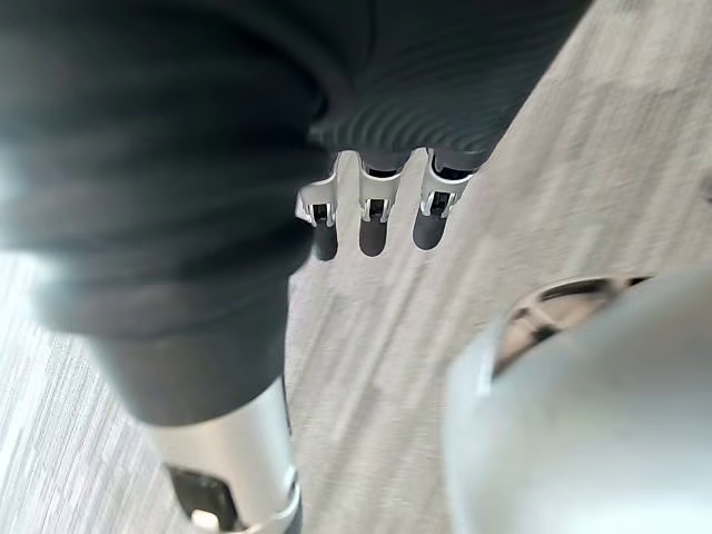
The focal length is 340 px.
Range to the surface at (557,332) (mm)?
Its depth is about 136 mm.
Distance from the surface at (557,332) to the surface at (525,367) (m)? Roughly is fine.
Around 0.02 m, point to point.
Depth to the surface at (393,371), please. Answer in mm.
Roughly 529 mm from the viewpoint.
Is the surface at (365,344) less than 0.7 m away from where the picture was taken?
Yes
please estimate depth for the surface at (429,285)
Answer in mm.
Its depth is about 515 mm.
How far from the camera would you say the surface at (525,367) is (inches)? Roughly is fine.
About 5 in.
